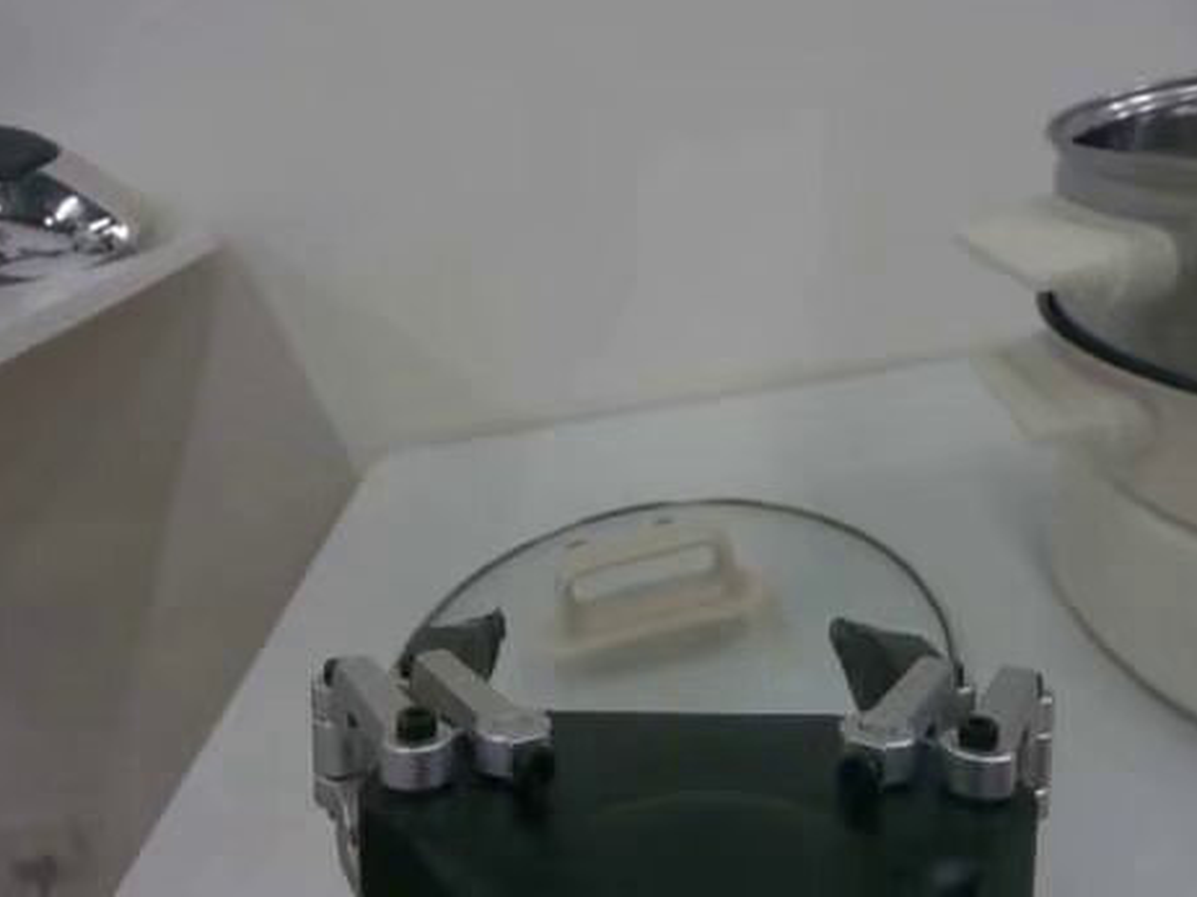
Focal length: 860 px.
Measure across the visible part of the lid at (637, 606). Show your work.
True size ~ 27.5 cm
Endpoints: (439, 606), (936, 606)
Size in the image = 936 - 439 = 497 px
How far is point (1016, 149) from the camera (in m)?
0.61
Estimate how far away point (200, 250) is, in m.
0.62
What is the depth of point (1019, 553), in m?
0.45
